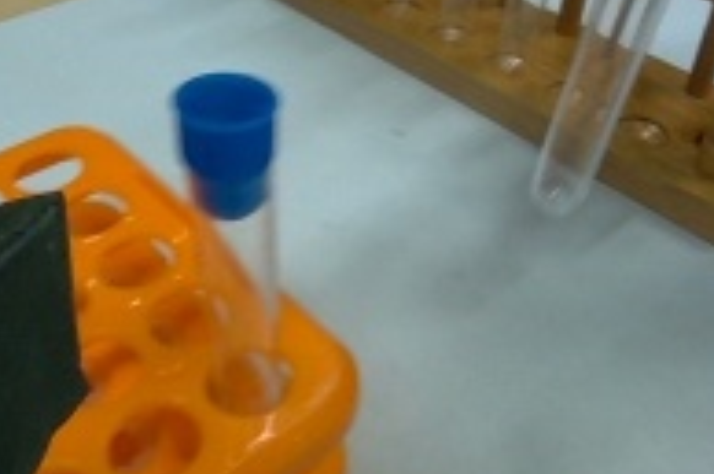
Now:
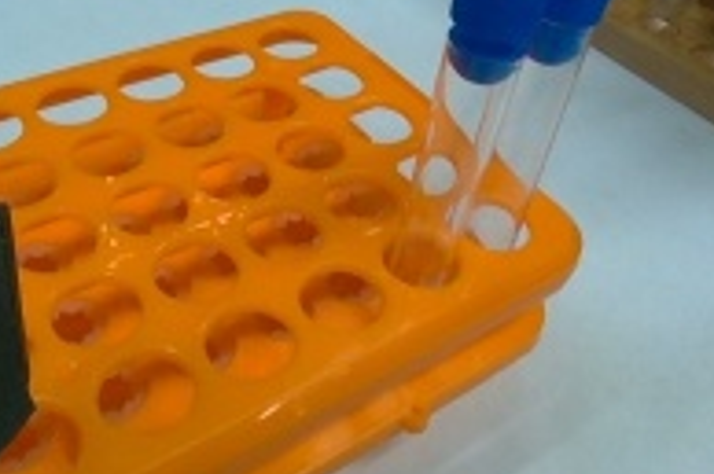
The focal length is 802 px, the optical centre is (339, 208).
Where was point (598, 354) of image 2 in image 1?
out of view
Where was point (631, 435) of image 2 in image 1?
out of view
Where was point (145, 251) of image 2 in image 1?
out of view
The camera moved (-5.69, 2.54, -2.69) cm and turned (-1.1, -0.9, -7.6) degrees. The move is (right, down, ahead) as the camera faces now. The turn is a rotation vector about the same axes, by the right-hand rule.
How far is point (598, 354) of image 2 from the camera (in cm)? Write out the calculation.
Match in image 1: out of view, so can't triangulate
Estimated depth: about 22.8 cm
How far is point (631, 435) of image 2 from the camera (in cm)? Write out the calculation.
Match in image 1: out of view, so can't triangulate
Estimated depth: about 21.0 cm
